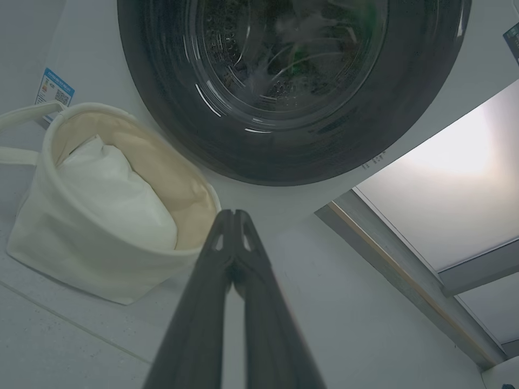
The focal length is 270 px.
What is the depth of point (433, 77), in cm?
35.6
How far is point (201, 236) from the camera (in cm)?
47.8
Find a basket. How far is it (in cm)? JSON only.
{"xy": [57, 237], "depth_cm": 36.7}
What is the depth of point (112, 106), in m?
0.53
